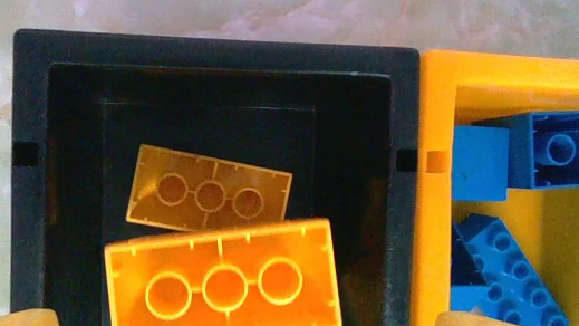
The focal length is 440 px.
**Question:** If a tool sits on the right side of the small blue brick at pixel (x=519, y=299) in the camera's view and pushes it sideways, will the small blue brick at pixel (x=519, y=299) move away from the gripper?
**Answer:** no

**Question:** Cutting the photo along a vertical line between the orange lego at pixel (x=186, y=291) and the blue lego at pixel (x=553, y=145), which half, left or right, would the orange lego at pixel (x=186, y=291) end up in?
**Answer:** left

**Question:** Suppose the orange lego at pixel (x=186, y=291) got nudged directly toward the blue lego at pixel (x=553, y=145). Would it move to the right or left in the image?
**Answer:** right

